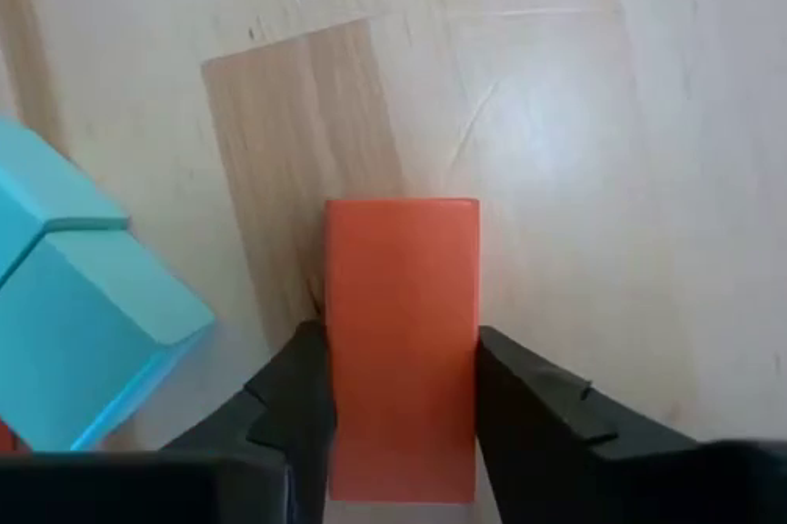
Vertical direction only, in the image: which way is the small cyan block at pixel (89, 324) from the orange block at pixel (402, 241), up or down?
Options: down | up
down

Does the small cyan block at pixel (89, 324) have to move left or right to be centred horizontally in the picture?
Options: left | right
right

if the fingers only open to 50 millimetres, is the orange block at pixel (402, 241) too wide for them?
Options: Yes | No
No

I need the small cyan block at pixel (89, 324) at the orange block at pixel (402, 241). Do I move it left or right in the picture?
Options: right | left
right

